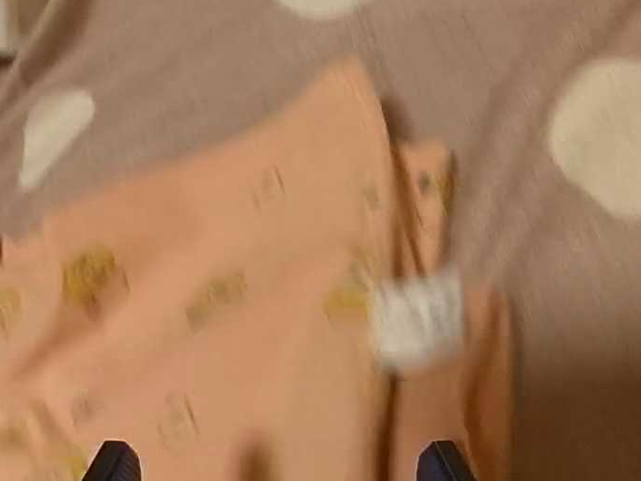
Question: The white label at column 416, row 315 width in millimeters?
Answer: 25mm

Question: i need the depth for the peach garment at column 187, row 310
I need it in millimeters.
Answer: 203mm

